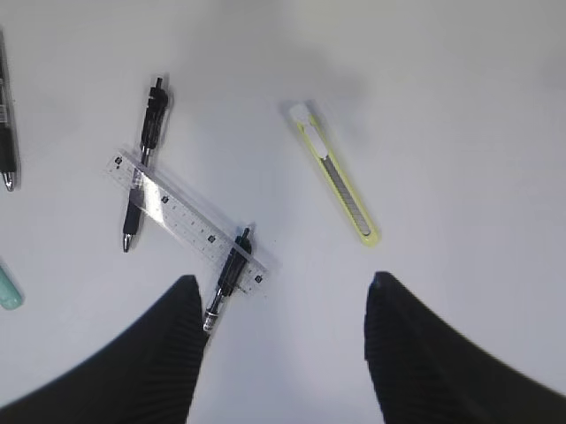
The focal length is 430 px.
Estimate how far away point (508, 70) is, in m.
0.335
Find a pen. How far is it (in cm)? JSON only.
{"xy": [157, 101], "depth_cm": 35.3}
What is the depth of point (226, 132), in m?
0.358
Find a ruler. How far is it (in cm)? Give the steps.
Position in the image: (165, 205)
Edge pixels: (110, 160), (263, 282)
Apparent size = √((263 − 110)² + (282 − 160)²) = 196 px
Physical size ≈ 15.9 cm
Distance = focal length × physical size ÷ apparent size = 430 × 15.9 ÷ 196 = 34.9 cm
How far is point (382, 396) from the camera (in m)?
0.105
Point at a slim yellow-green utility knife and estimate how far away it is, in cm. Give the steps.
Position in the image: (305, 121)
Edge pixels: (295, 104), (375, 243)
Apparent size = √((375 − 295)² + (243 − 104)²) = 160 px
Physical size ≈ 12.6 cm
Distance = focal length × physical size ÷ apparent size = 430 × 12.6 ÷ 160 = 33.9 cm
